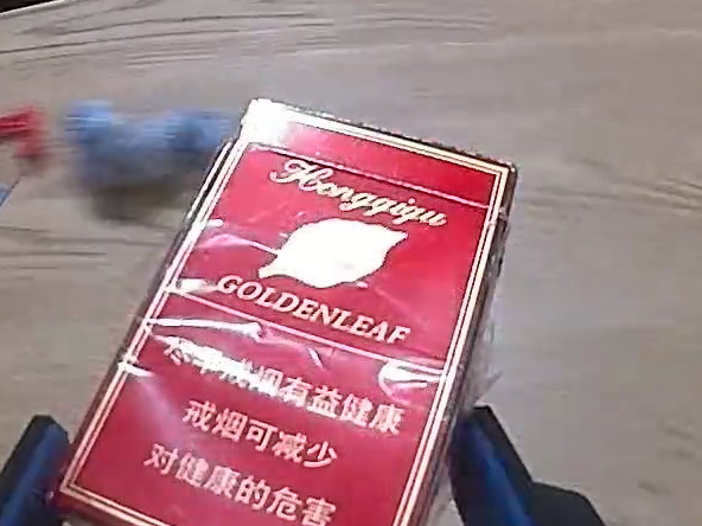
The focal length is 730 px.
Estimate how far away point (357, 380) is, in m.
0.110
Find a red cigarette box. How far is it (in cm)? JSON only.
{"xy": [295, 352], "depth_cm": 11.3}
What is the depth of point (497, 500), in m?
0.092
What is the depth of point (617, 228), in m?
0.273
